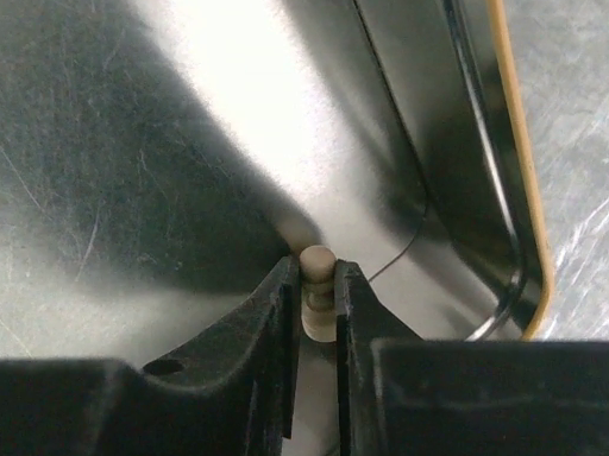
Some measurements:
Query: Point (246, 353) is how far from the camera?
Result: about 8 centimetres
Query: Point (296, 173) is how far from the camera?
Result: about 14 centimetres
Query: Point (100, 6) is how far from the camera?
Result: about 10 centimetres
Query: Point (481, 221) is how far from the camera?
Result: about 13 centimetres
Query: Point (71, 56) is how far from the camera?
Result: about 10 centimetres
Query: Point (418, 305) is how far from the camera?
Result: about 16 centimetres
